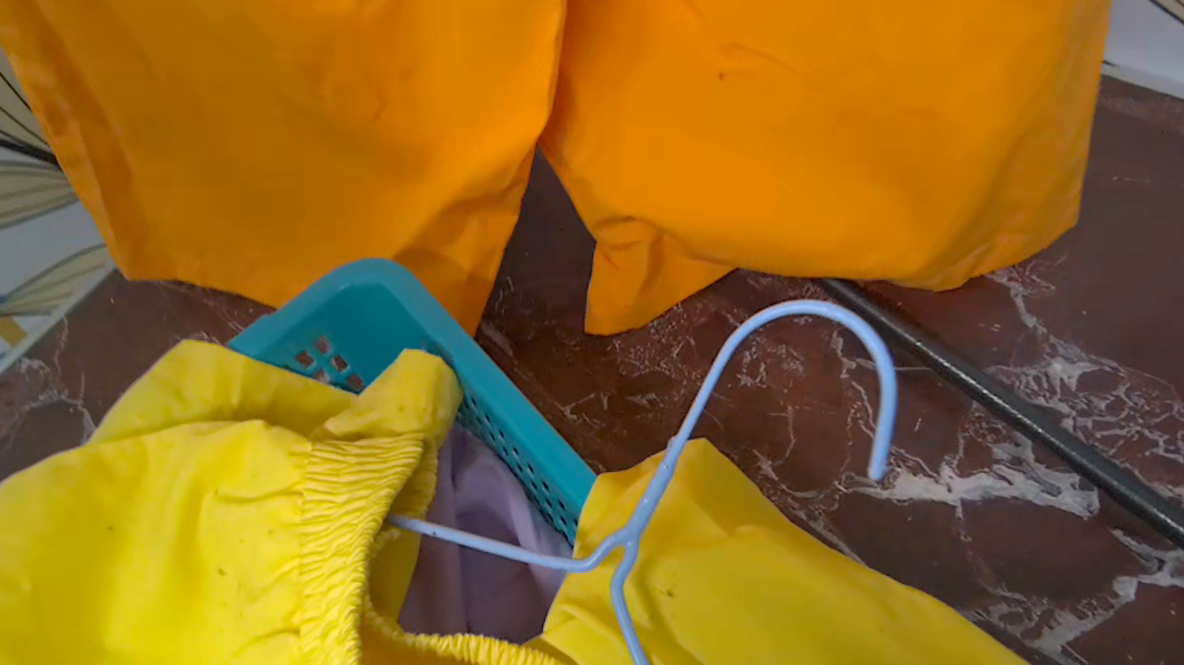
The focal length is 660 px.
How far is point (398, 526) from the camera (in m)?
0.237
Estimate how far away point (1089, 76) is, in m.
0.282
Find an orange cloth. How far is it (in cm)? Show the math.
Position in the image: (279, 25)
Edge pixels: (24, 88), (1095, 88)
Size in the image = 1095 - 24 = 1071 px
Real size: about 53.2 cm
Distance = focal length * real size / size in the image = 660 * 53.2 / 1071 = 32.8 cm
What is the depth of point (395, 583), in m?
0.261
